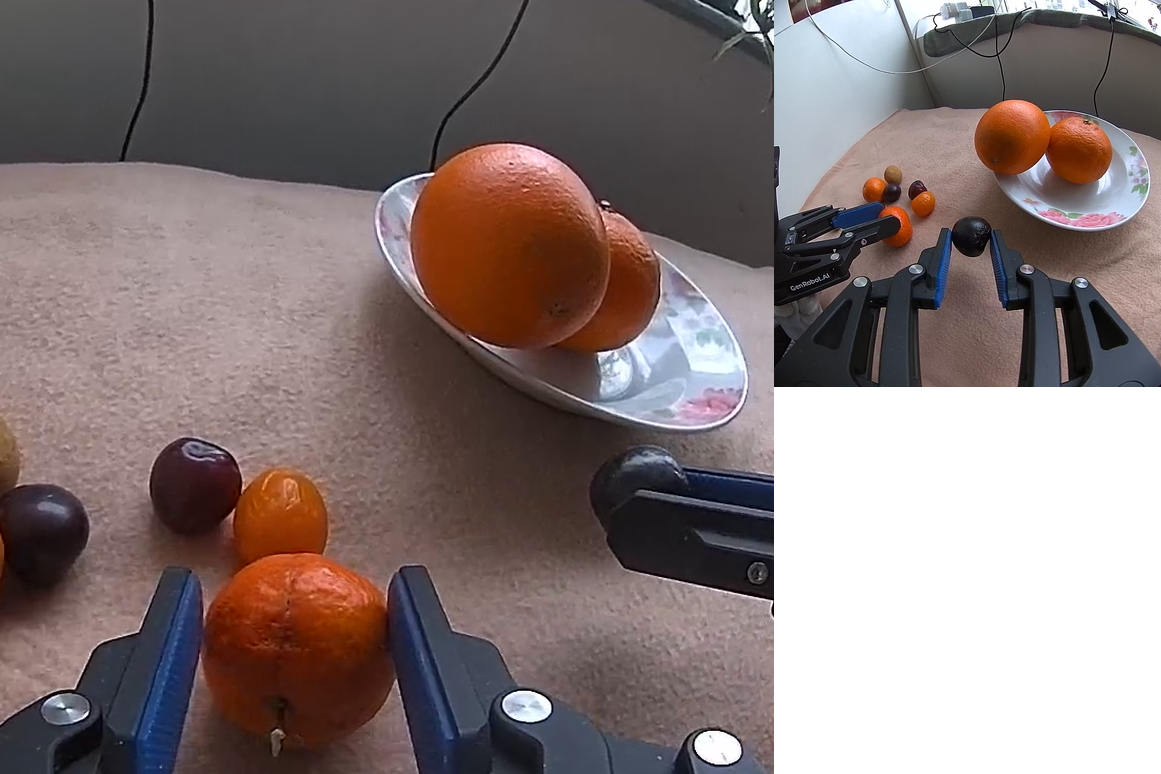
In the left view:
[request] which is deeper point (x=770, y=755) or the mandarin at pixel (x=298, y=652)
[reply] point (x=770, y=755)
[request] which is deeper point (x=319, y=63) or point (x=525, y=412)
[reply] point (x=319, y=63)
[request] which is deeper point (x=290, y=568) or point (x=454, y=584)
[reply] point (x=454, y=584)
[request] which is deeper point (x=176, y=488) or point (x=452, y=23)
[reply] point (x=452, y=23)
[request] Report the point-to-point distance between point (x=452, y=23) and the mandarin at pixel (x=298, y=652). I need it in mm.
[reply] 458 millimetres
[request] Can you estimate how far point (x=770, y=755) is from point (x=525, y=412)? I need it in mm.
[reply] 153 millimetres
